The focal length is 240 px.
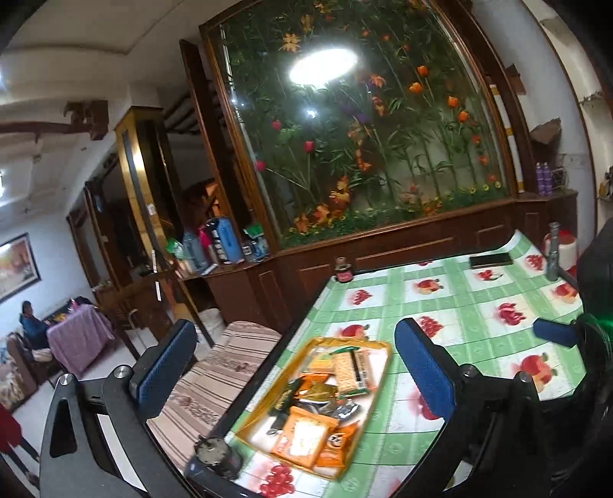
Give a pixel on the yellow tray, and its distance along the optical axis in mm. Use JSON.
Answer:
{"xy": [377, 351], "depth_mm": 439}

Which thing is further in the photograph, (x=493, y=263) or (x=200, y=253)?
(x=200, y=253)

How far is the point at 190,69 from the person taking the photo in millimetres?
1471

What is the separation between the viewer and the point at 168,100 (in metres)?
2.492

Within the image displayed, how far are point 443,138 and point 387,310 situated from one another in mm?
1294

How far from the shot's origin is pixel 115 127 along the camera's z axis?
177.7 cm

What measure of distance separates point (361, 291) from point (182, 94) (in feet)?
11.521

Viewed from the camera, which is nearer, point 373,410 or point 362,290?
point 373,410

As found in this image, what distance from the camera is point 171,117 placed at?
305.1 cm

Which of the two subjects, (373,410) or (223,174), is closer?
(373,410)

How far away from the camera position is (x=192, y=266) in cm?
187.0

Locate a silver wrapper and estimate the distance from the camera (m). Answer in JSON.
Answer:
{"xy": [345, 412], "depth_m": 0.313}

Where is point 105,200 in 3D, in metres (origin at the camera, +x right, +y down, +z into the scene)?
(-3.095, -0.836, 2.870)

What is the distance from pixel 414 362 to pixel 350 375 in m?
0.318

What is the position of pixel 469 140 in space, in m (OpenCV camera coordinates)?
(1.155, -0.739, 1.120)

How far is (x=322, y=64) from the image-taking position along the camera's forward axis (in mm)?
1250

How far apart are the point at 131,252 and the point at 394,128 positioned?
417.5 cm

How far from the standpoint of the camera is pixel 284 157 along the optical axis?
153.5cm

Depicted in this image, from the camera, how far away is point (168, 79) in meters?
2.020
